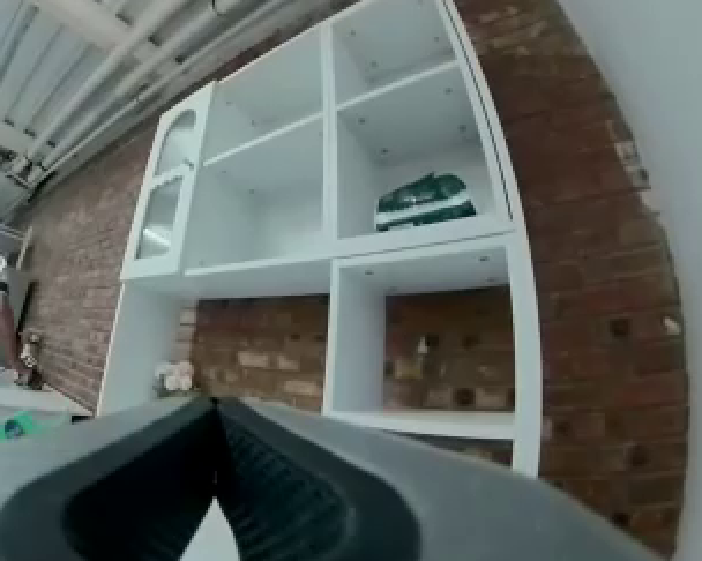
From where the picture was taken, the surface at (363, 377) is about 69.1cm away.
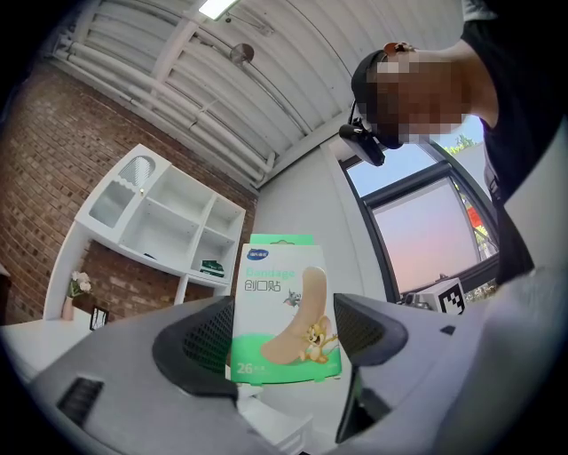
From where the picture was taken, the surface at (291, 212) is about 132.5cm away.
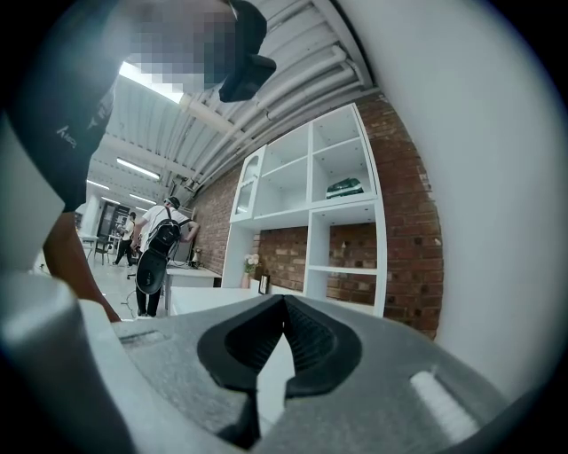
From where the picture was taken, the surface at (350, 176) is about 77.3cm away.
